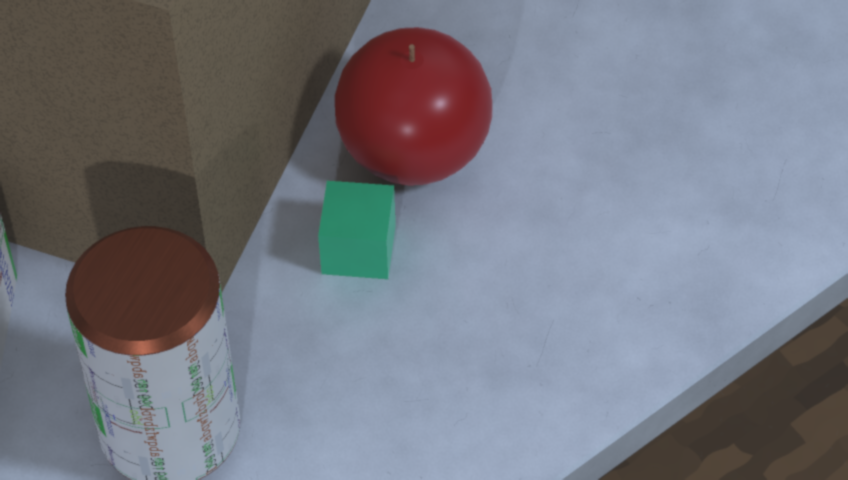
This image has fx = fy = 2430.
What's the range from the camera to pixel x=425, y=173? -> 117.5 centimeters
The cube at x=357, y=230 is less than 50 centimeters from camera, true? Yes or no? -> no
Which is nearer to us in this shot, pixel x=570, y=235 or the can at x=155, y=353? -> the can at x=155, y=353
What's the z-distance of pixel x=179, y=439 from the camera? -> 107.7 centimeters
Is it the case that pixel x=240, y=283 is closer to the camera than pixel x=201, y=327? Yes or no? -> no
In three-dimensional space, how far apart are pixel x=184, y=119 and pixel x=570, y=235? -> 23.1 centimeters
